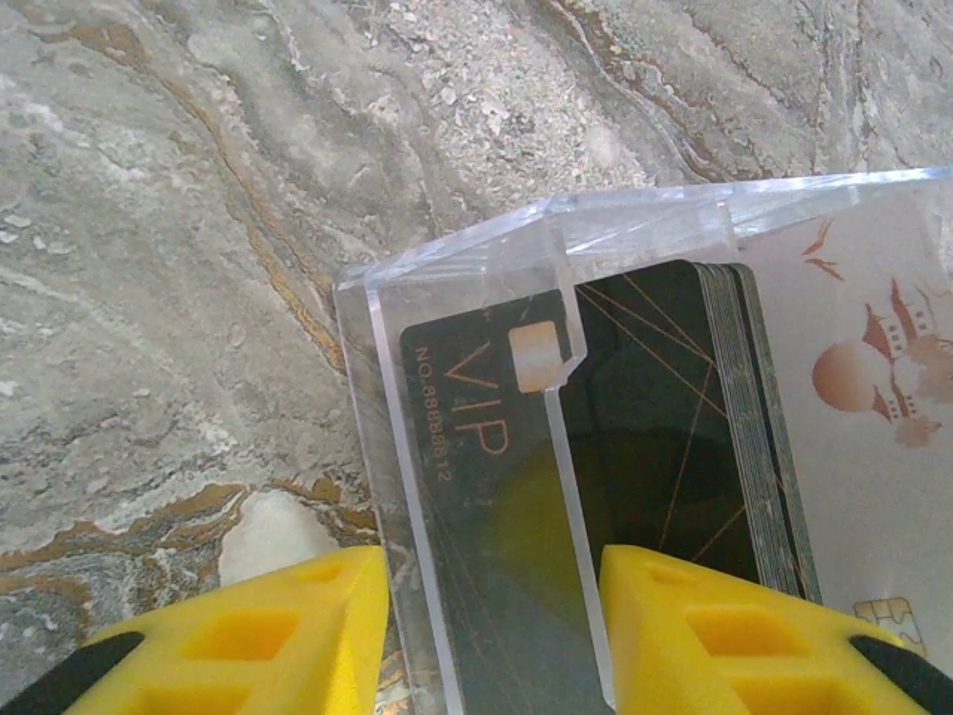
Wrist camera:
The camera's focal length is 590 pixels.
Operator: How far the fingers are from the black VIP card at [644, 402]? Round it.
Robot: ~4cm
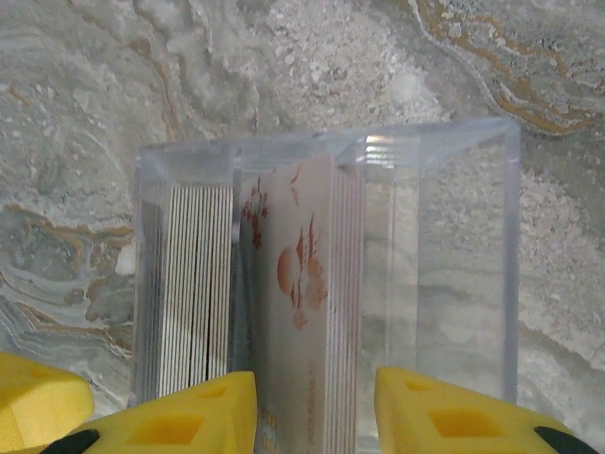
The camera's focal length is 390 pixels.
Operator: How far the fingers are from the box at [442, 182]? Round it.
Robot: ~9cm
